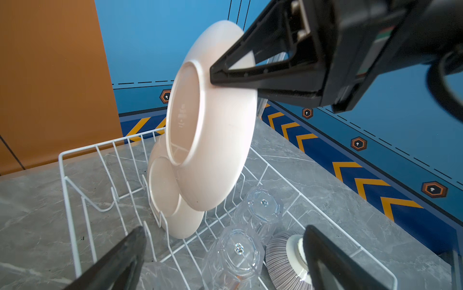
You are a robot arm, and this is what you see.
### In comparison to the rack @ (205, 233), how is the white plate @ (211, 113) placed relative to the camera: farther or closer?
closer

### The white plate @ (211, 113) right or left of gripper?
left

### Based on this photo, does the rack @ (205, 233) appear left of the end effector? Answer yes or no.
yes

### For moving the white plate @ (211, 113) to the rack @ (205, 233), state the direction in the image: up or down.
down

